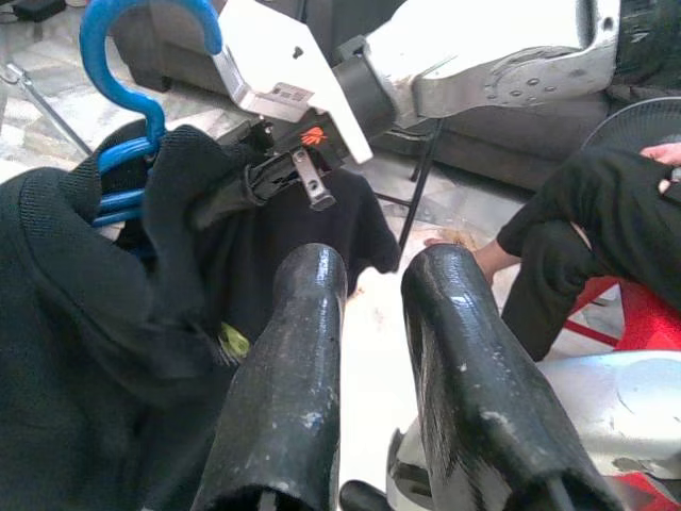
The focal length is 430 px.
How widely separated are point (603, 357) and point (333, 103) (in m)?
0.277

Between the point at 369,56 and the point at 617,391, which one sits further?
the point at 617,391

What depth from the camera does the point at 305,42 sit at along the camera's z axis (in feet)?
0.630

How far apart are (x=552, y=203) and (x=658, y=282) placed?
207 mm

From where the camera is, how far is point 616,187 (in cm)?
67.7

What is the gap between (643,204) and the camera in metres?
0.651

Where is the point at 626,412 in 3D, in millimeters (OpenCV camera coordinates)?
(191, 104, 284)

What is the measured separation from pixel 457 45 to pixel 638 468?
0.303 metres

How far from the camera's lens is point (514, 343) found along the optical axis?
0.226 feet

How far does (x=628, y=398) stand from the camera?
0.942 ft

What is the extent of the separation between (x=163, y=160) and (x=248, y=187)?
4.8cm

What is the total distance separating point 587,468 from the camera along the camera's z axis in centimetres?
6.8

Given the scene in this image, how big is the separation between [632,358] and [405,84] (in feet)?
0.829

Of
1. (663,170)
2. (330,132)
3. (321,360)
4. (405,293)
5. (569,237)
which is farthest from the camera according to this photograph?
(569,237)

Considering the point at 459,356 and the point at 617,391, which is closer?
the point at 459,356

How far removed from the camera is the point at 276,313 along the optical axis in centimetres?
7.4

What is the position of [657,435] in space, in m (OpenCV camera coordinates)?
(0.204, 0.115, 0.274)

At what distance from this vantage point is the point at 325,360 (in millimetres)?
63

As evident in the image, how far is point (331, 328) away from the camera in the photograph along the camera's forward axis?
0.070 meters

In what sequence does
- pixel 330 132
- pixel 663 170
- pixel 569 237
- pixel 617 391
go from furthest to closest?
pixel 569 237, pixel 663 170, pixel 617 391, pixel 330 132

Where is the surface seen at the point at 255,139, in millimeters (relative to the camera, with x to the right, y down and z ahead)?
(-48, -66, 240)

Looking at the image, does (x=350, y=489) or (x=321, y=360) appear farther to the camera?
(x=350, y=489)

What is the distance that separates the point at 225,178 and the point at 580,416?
11.33 inches
